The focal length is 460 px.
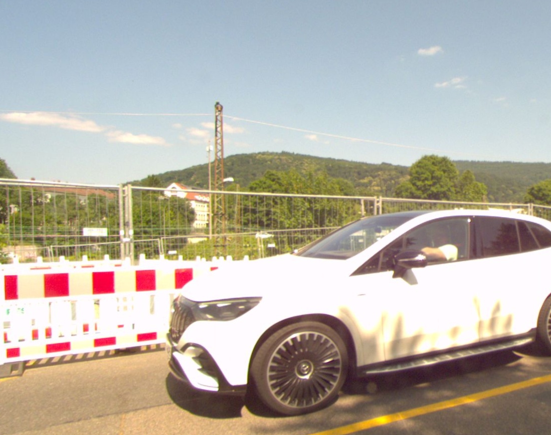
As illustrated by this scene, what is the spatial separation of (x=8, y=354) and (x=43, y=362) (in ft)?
2.53

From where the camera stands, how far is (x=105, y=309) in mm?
5700

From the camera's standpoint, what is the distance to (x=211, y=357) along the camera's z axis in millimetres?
3539

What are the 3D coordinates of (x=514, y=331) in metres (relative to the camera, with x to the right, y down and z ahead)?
(2.37, 1.13, 4.06)

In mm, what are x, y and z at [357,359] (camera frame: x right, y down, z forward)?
(671, 1154, 3647)

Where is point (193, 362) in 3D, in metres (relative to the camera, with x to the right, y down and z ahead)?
(-0.53, 1.05, 3.58)

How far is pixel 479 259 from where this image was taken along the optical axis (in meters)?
4.52

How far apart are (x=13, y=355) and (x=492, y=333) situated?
5197 millimetres

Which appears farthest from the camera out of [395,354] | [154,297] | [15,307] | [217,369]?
[154,297]

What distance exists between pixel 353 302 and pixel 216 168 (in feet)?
99.4

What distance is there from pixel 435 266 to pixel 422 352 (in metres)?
0.80

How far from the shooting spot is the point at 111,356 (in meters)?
5.70

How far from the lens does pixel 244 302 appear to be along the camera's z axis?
12.6ft

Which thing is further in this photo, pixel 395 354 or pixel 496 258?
pixel 496 258

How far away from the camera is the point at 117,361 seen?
582 cm

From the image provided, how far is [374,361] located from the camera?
3.57m

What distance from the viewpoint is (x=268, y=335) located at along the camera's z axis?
3.51 m

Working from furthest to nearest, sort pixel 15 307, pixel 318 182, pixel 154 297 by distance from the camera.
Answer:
pixel 318 182
pixel 154 297
pixel 15 307

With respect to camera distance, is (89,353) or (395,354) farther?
(89,353)

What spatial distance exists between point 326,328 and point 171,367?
47.6 inches

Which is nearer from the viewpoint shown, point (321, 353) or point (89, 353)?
point (321, 353)

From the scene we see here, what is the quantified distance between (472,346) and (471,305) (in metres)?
0.40

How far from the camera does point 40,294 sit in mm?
5530
